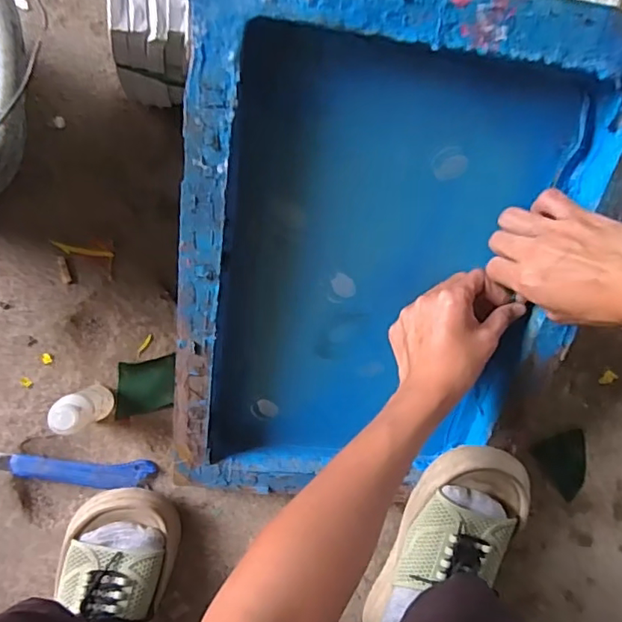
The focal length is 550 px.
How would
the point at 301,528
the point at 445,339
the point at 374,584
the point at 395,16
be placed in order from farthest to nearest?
1. the point at 374,584
2. the point at 445,339
3. the point at 395,16
4. the point at 301,528

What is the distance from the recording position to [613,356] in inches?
22.55

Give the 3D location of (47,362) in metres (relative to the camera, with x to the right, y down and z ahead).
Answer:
(-0.250, 0.052, 0.506)

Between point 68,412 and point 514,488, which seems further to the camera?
point 514,488

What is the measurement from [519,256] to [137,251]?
0.330 metres

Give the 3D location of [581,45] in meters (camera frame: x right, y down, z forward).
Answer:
(0.155, -0.148, 0.351)

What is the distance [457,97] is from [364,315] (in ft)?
0.562

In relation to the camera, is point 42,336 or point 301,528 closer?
point 301,528

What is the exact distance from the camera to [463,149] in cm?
40.7

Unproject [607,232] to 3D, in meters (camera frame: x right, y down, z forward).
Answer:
(0.186, -0.045, 0.366)

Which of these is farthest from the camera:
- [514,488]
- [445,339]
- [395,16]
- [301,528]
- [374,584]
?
[374,584]

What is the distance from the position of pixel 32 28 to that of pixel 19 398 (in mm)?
328

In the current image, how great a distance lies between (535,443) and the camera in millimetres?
564

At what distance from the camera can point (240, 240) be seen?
41.2 cm

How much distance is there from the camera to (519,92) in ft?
1.276

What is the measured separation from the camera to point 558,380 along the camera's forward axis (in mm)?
562

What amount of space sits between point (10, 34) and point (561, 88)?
352 millimetres

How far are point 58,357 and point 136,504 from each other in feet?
0.516

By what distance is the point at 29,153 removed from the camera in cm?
50.5

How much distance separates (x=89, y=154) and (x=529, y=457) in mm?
518

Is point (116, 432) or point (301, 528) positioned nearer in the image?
point (301, 528)

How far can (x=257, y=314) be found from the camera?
44.6 centimetres

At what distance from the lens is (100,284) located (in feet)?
1.684
